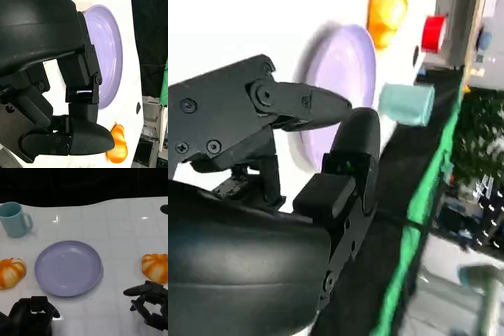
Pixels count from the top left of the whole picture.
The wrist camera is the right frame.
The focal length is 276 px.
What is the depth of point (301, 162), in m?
0.348
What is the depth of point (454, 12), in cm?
180.1
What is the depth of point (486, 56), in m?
2.112
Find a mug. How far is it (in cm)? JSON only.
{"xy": [406, 104], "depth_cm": 53.1}
